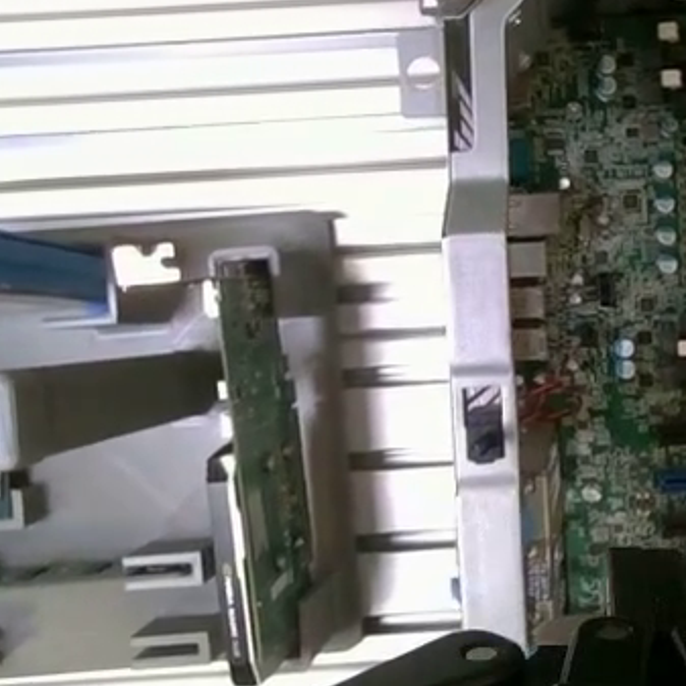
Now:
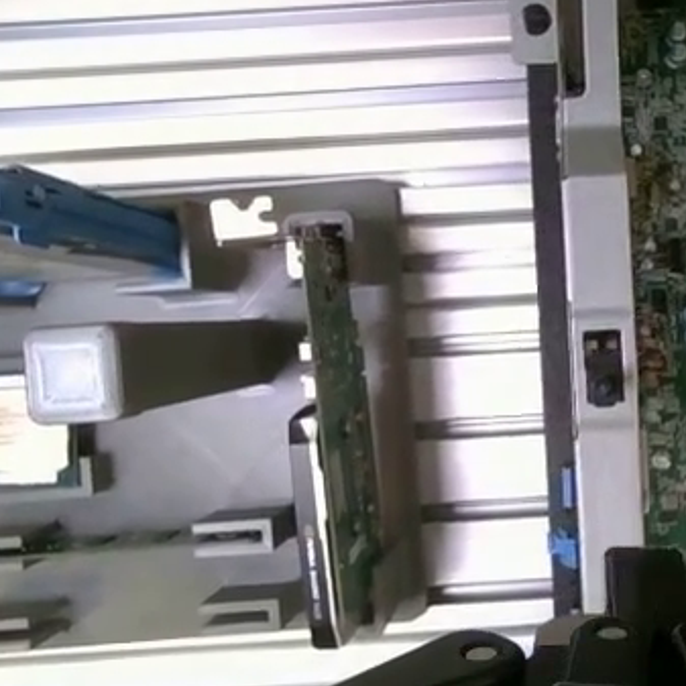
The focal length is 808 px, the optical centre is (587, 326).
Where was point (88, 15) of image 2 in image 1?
[22, 45]
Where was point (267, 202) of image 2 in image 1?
[169, 248]
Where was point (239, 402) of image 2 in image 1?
[175, 432]
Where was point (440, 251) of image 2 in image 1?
[376, 281]
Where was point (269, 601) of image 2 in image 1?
[199, 634]
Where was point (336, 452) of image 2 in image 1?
[257, 490]
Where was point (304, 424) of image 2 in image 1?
[224, 462]
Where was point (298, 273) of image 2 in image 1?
[214, 313]
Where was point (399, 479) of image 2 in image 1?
[333, 510]
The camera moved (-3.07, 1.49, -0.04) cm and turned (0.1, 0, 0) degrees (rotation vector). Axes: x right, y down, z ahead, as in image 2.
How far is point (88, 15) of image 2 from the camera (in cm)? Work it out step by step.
Same point in image 1: (22, 45)
Lens distortion: too large to triangulate
Depth by eye ≈ 37.3 cm
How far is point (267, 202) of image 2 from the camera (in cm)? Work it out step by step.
Same point in image 1: (169, 248)
Lens distortion: small
Corrected for the turn = (169, 248) rotated by (-0.1, 0, 0) degrees = (169, 249)
Disparity in x = 169 − 267 = -98 px
Pixels from centre = 169 − 587 = -418 px
Depth = (focal length × move right − pixels from centre × move ahead) / disparity = (808 × (-3.07) − (-418) × (-0.04)) / (-98) = (-2480.56 − 16.72) / (-98) = -2497.28 / (-98) = 25.5 cm
